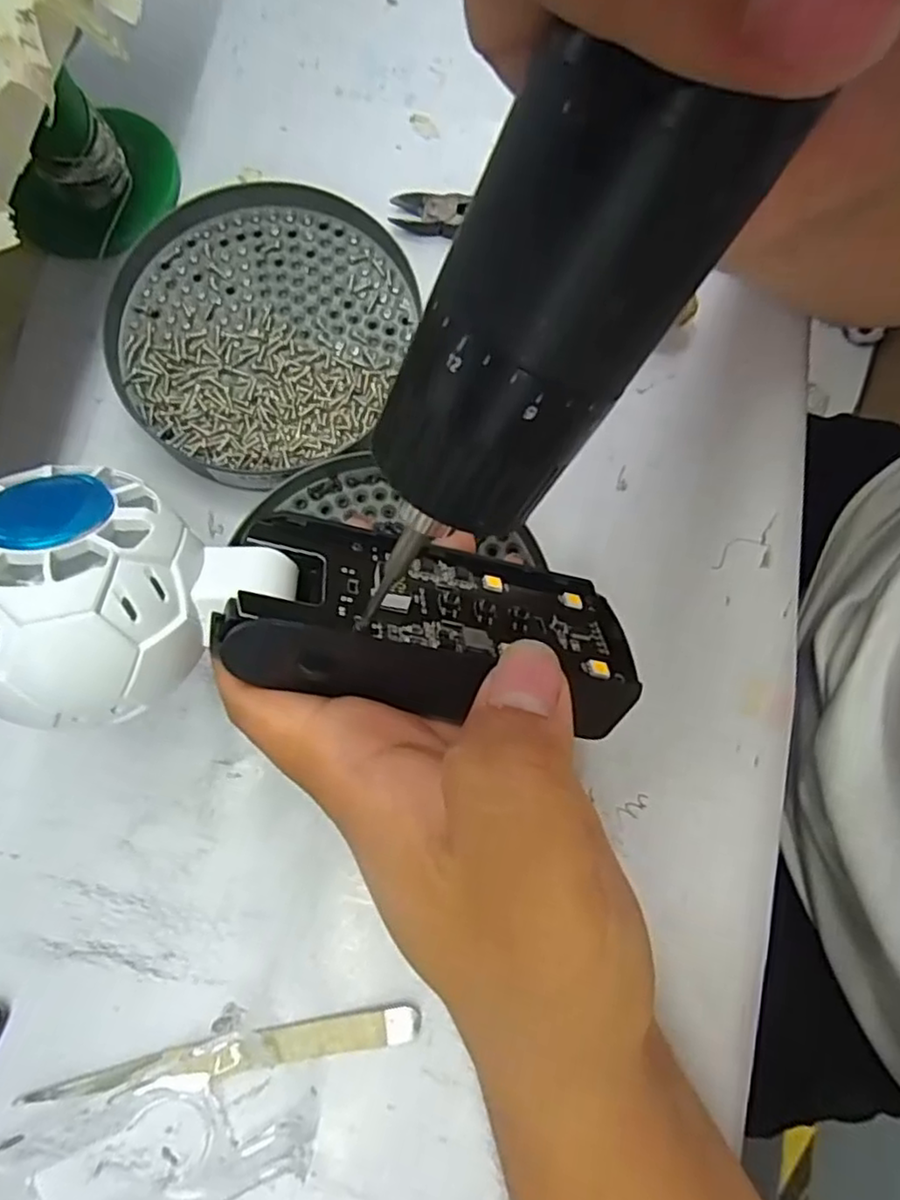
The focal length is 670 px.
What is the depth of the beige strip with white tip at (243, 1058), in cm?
21.2
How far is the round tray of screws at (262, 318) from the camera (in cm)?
25.4
